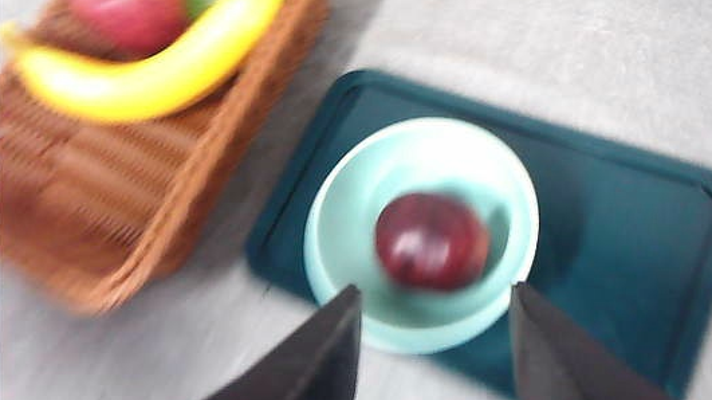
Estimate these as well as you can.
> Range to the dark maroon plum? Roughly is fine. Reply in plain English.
Measured from the camera, the dark maroon plum is 31 cm away.
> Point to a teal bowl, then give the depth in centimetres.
[345, 212], 34 cm
